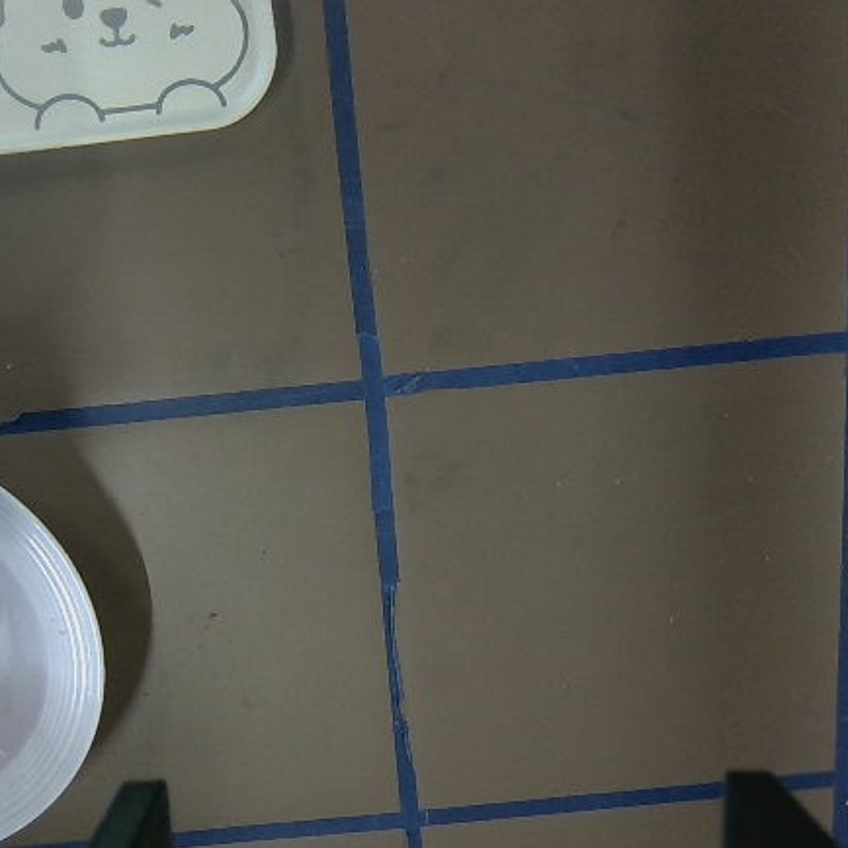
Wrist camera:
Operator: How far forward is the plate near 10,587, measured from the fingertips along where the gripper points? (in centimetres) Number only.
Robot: 29
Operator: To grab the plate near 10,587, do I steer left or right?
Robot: left
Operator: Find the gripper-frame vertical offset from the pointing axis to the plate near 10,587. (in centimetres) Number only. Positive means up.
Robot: -3
